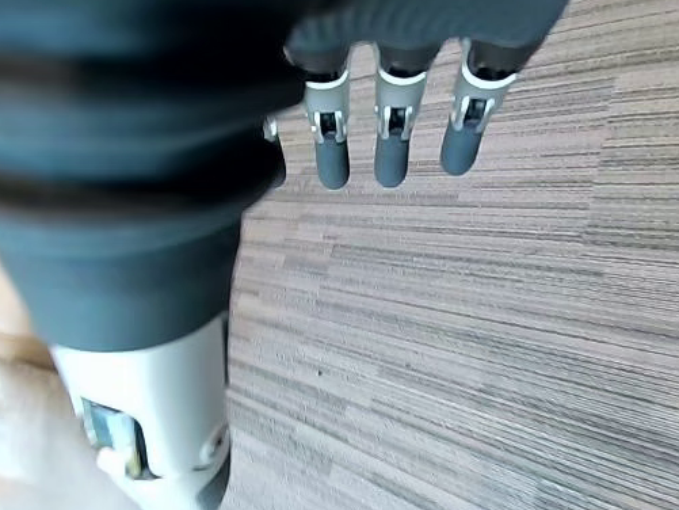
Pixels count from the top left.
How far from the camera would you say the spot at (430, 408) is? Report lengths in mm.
around 651 millimetres

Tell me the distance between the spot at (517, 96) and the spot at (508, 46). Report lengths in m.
around 0.763 metres

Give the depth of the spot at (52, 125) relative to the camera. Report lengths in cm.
around 3.9 centimetres

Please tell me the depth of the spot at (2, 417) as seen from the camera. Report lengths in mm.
around 655 millimetres

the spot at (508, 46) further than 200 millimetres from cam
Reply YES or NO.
NO

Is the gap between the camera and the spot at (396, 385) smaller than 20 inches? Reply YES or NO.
NO

